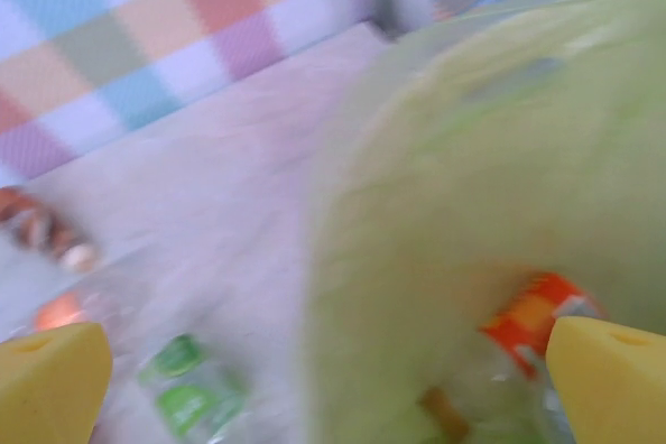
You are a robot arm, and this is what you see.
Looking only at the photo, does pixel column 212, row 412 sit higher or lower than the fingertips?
Lower

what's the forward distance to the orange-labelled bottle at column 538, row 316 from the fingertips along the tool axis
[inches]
About 7.0 inches

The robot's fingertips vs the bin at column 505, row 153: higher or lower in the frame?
Lower

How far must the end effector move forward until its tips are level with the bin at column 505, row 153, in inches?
About 5.9 inches

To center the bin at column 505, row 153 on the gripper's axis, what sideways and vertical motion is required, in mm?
Right: 98 millimetres; down: 21 millimetres

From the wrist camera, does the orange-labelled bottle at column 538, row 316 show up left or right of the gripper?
Right

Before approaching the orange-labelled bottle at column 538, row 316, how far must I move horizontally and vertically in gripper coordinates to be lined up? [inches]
Right: 6.3 inches; down: 6.5 inches

